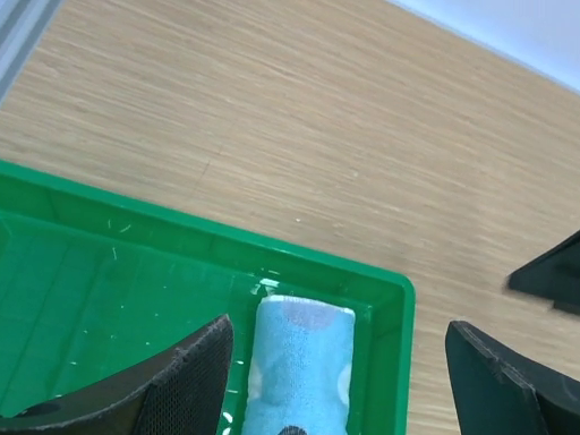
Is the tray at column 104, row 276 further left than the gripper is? Yep.
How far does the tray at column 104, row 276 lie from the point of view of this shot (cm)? 37.1 cm or so.
